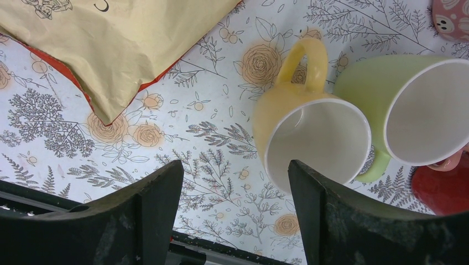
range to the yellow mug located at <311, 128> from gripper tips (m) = 0.13
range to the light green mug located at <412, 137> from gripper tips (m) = 0.17
